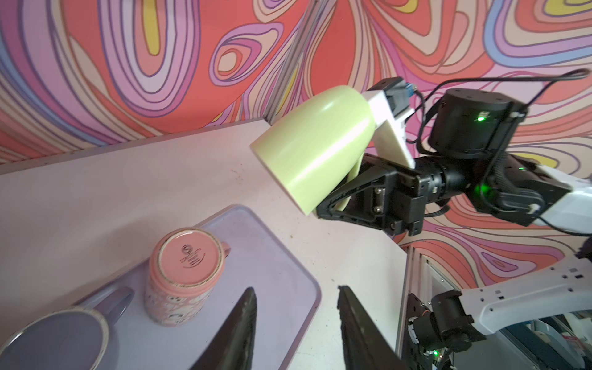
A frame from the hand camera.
On a centred gripper, which side is a bumper pad against the upside-down pink mug located at (186, 272) least needed, left or right?
1) left 2) right
2
Trimming one side off the image so that the upside-down pink mug located at (186, 272) is cut out, which side goes, the left or right?
1) left 2) right
1
Interpolating halfway from the purple mug located at (54, 339) toward the green mug located at (314, 150), is the new point to the left or right of where you started?
1) left 2) right
2
If you number the objects in this photo along a horizontal line so that the purple mug located at (54, 339) gets a larger number than the green mug located at (314, 150), do you start counting from the left or right?
1) right 2) left
1
Scanning upward from the bottom edge of the image, which of the green mug located at (314, 150) or the purple mug located at (54, 339) do you hit last?
1) the green mug 2) the purple mug
1
If a depth map placed the green mug located at (314, 150) at the distance where the upside-down pink mug located at (186, 272) really is, would the mapped distance for the green mug located at (314, 150) be too high or too low?
1) too low 2) too high
2
